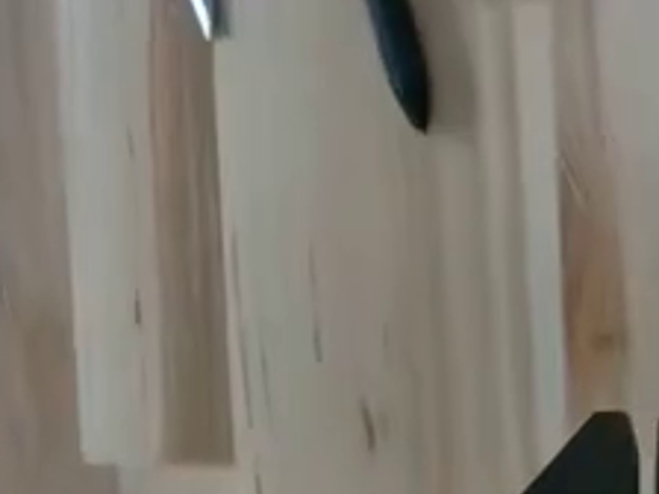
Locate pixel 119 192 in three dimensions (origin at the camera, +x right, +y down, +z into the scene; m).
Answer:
(-0.053, -0.014, 0.275)

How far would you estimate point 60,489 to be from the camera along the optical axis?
0.283 metres

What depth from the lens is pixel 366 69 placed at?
0.811 feet

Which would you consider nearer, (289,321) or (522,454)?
(522,454)

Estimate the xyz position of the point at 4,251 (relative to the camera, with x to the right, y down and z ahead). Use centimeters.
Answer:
(-8.5, 0.2, 28.9)

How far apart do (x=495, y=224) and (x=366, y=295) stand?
38 mm

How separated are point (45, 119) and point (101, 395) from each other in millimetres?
76

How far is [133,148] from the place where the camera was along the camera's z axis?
273 mm

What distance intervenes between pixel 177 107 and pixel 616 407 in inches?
5.42

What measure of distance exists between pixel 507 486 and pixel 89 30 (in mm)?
163

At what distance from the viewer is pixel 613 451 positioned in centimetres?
8.9

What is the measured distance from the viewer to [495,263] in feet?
0.769

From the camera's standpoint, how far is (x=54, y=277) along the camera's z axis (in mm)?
283

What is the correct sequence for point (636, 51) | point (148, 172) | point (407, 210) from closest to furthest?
1. point (636, 51)
2. point (407, 210)
3. point (148, 172)

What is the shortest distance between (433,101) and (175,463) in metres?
0.119

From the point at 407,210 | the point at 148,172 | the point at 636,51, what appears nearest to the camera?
the point at 636,51

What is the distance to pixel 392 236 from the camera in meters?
0.245

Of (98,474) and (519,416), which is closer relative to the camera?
(519,416)

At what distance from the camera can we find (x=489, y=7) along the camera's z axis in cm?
23.5

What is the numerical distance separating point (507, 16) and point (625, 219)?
5.8cm

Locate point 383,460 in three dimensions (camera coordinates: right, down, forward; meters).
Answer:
(0.014, 0.055, 0.246)

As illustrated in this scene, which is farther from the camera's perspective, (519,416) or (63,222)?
(63,222)

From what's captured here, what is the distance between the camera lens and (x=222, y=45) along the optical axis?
10.34 inches
